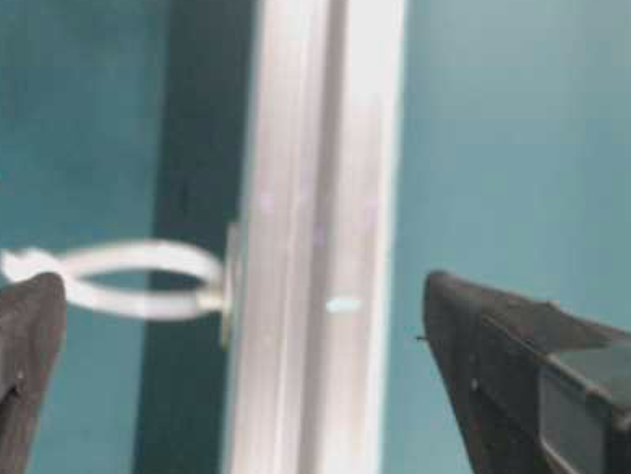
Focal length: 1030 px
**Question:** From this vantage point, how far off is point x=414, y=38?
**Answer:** 0.286 meters

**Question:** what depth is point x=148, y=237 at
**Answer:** 0.271 meters

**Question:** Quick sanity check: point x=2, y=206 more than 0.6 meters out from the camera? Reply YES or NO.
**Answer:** NO

